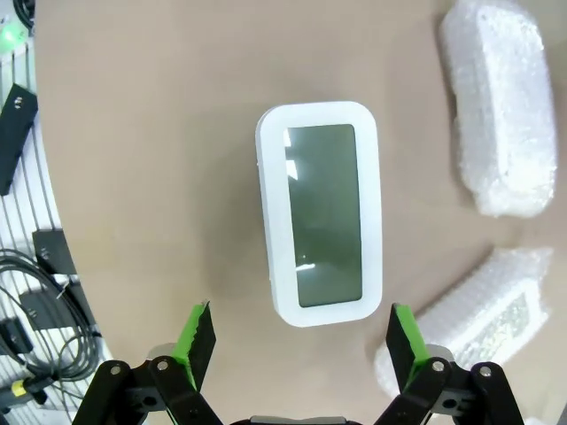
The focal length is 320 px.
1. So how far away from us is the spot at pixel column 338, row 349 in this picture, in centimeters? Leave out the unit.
25.3
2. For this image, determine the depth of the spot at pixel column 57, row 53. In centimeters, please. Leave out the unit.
18.7
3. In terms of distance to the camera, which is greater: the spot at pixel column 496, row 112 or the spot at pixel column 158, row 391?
spot at pixel column 496, row 112
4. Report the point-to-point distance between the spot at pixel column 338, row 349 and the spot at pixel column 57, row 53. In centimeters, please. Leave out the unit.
34.2
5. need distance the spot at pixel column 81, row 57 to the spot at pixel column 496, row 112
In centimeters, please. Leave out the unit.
30.5
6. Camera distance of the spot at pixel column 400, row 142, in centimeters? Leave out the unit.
22.3
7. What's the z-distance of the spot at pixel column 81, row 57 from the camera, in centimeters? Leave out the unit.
19.1
